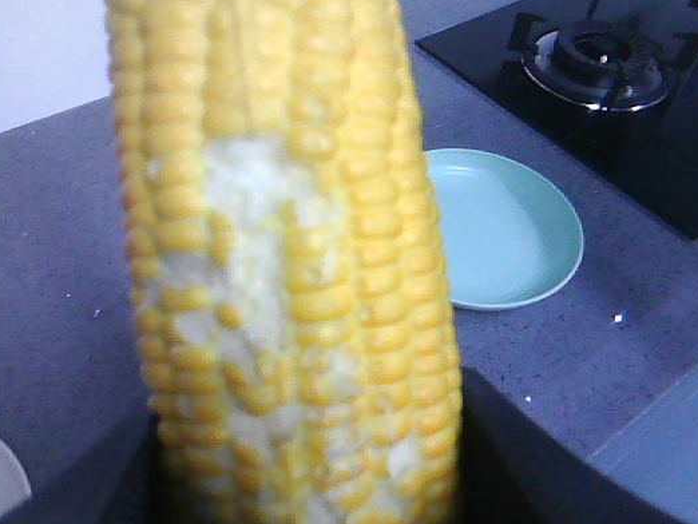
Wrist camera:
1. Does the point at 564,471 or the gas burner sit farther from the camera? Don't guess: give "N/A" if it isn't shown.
My answer is the gas burner.
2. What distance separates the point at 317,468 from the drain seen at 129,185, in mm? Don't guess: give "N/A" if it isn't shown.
N/A
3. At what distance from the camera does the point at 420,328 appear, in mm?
Looks like 95 mm.
